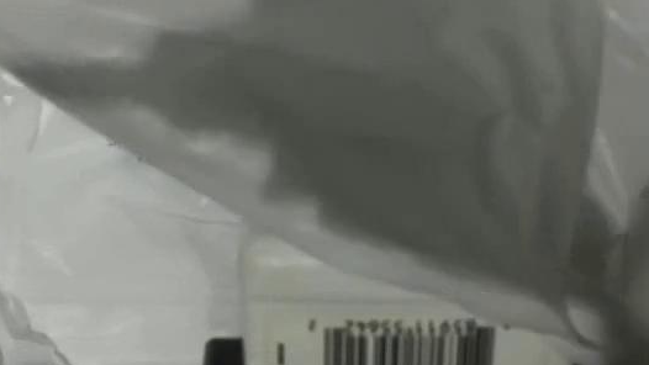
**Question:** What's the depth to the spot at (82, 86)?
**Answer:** ~160 millimetres.

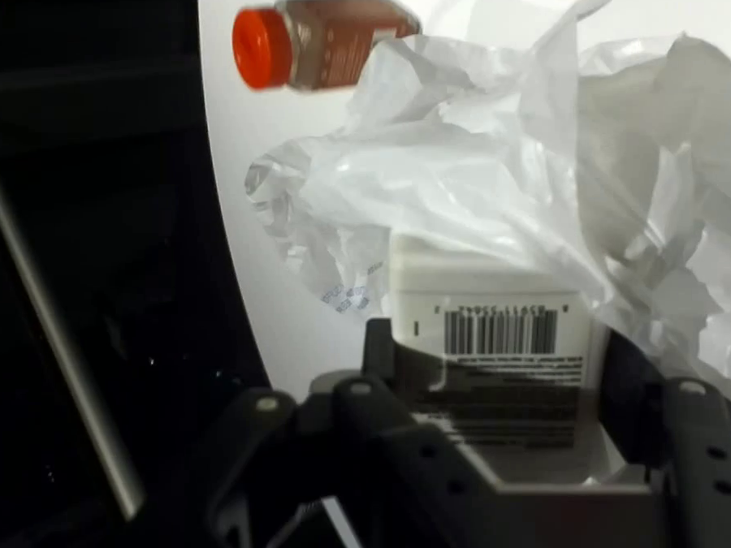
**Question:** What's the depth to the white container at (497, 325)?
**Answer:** ~142 millimetres.

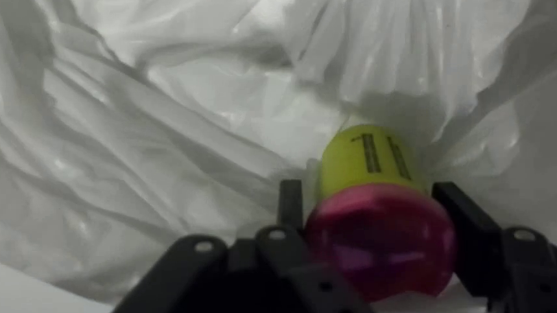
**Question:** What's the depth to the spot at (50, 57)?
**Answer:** ~195 millimetres.

